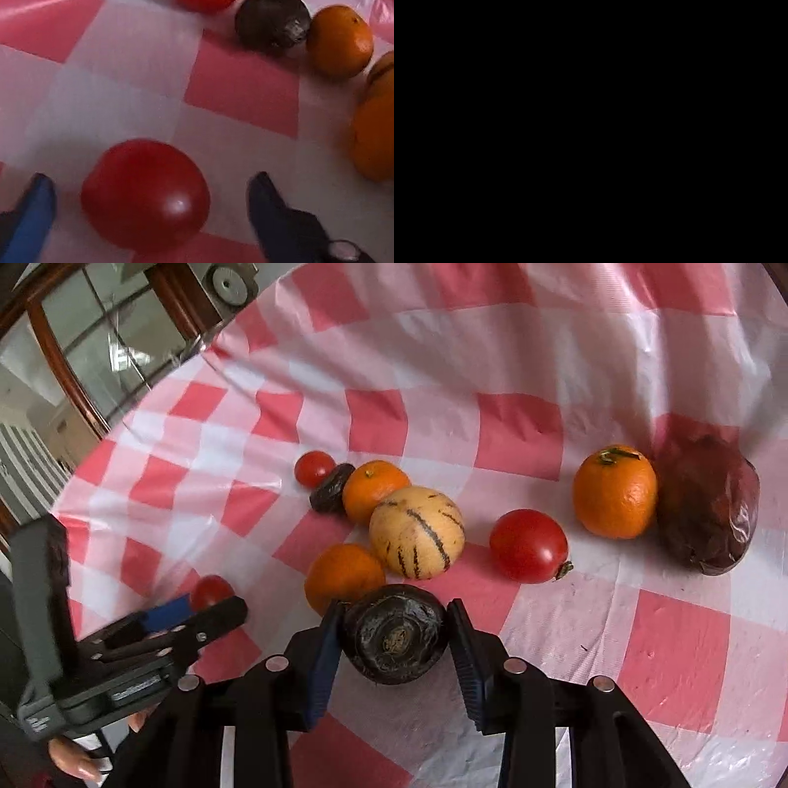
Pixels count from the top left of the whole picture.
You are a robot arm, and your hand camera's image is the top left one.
The span of the lone tomato located at x=145, y=202 from edge to edge is 0.04 metres.
The lone tomato located at x=145, y=202 lies at roughly 0.10 metres from the camera.
